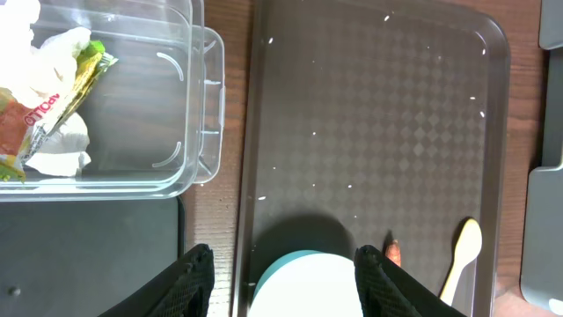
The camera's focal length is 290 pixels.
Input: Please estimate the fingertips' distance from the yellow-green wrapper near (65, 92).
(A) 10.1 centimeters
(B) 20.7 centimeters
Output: (B)
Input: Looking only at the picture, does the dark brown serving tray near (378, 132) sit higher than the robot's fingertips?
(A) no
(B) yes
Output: (B)
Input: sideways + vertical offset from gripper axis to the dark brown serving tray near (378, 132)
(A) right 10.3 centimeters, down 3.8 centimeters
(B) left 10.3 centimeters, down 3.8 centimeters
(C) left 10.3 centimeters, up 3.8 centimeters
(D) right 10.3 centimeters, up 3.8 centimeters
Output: (A)
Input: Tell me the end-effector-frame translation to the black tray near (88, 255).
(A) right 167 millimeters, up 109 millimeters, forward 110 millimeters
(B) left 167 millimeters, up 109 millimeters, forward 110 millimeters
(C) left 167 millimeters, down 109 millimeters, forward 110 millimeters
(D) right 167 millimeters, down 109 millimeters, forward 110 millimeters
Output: (C)
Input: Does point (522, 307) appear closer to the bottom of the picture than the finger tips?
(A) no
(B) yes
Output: (B)
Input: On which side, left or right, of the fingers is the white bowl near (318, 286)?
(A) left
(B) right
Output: (B)
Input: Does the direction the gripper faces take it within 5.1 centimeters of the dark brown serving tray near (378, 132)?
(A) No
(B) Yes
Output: (A)
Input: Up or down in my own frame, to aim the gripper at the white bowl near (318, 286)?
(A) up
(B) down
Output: (B)
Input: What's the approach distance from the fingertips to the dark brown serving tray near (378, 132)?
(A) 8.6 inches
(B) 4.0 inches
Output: (A)
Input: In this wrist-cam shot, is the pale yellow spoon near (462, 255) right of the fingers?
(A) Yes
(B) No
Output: (A)
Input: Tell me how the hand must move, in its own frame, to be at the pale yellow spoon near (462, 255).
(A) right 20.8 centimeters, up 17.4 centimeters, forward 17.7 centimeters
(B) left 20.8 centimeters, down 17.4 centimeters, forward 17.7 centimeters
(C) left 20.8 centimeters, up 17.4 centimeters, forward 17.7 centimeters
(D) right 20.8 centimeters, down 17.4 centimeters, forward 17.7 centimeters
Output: (D)
